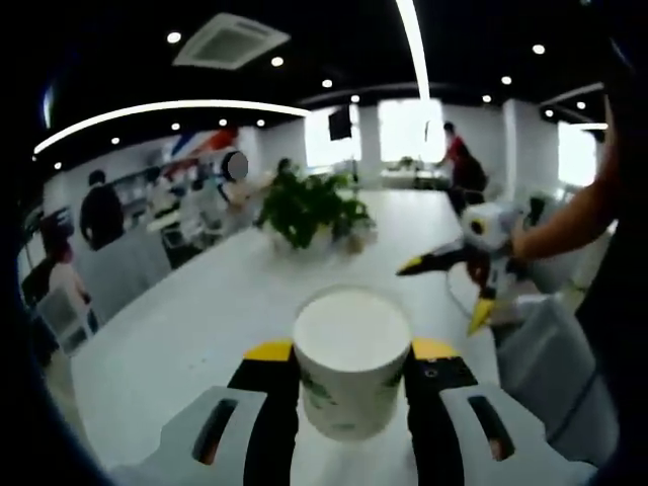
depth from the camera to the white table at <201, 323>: 47.3 centimeters
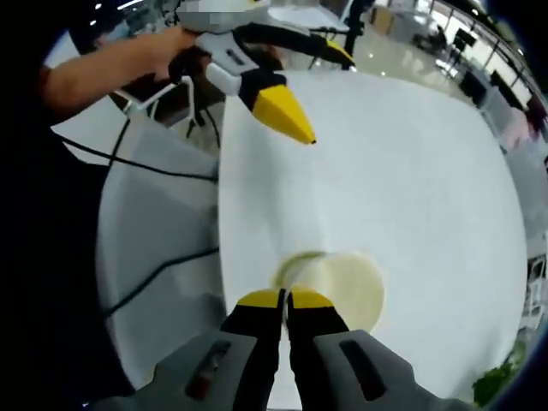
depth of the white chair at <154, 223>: 20.3 centimeters
